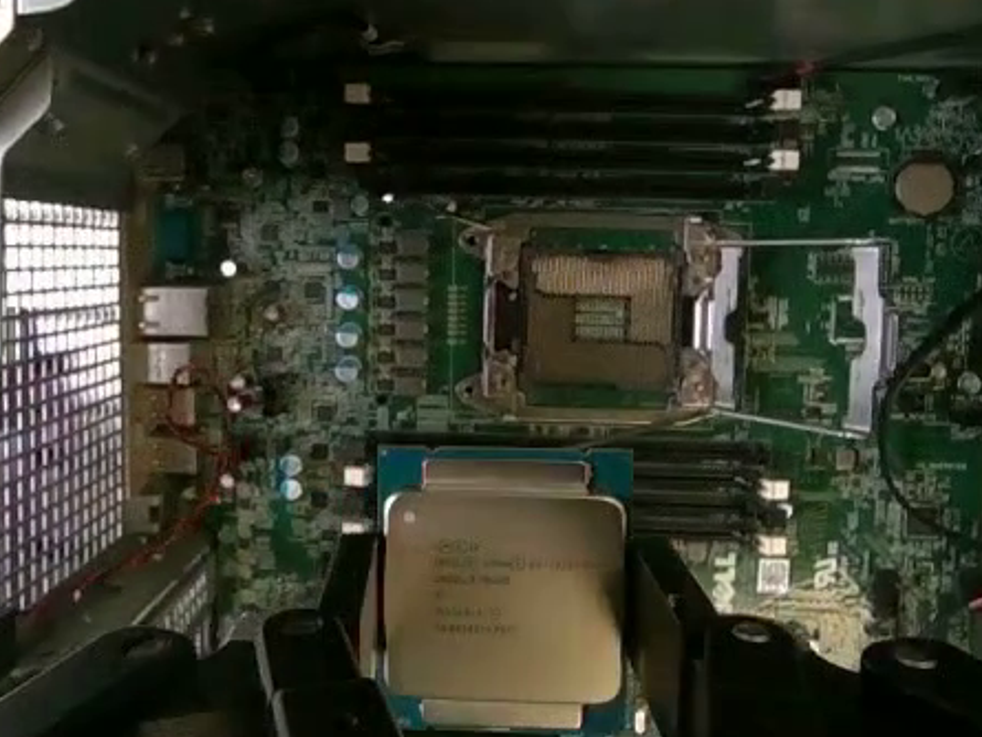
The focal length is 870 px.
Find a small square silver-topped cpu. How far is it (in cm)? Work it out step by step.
Pixel: (506, 583)
Edges: (501, 701), (505, 496)
Span in pixels = √((505 - 501)² + (701 - 496)²) = 205 px
Actual span ≈ 3.2 cm
Depth = focal length × actual span / span in pixels = 870 × 3.2 / 205 = 13.6 cm
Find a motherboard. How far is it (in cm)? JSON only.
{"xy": [411, 263], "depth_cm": 32.3}
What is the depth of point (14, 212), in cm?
21.8
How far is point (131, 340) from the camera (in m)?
0.302
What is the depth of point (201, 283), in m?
0.316
